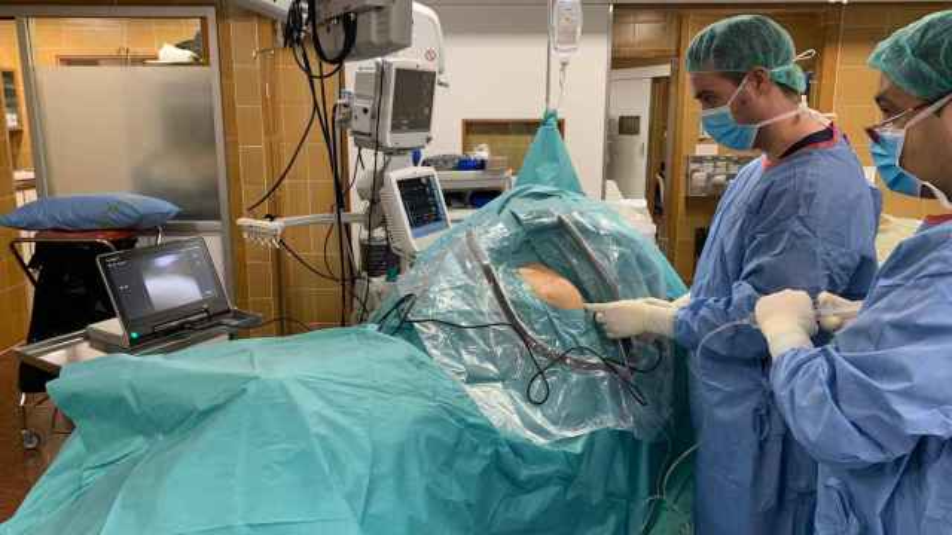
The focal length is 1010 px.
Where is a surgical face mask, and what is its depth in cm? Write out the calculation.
Pixel: (732, 128)
Edge pixels: (704, 127), (802, 109)
Size in pixels = √((802 - 704)² + (127 - 109)²) = 100 px
True size ≈ 20.3 cm
Distance = focal length · true size / size in pixels = 1010 · 20.3 / 100 = 205.0 cm
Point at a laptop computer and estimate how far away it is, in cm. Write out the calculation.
Pixel: (164, 294)
Edge pixels: (109, 296), (259, 317)
Size in pixels = √((259 - 109)² + (317 - 296)²) = 151 px
True size ≈ 37.4 cm
Distance = focal length · true size / size in pixels = 1010 · 37.4 / 151 = 250.2 cm
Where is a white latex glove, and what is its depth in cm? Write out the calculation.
Pixel: (635, 317)
Edge pixels: (585, 306), (673, 318)
Size in pixels = √((673 - 585)² + (318 - 306)²) = 89 px
True size ≈ 17.5 cm
Distance = focal length · true size / size in pixels = 1010 · 17.5 / 89 = 198.6 cm
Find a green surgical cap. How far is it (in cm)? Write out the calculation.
Pixel: (747, 49)
Edge pixels: (692, 40), (802, 70)
Size in pixels = √((802 - 692)² + (70 - 40)²) = 114 px
True size ≈ 22.4 cm
Distance = focal length · true size / size in pixels = 1010 · 22.4 / 114 = 198.5 cm
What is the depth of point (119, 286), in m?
2.383
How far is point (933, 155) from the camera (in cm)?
149.0
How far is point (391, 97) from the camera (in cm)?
252.8
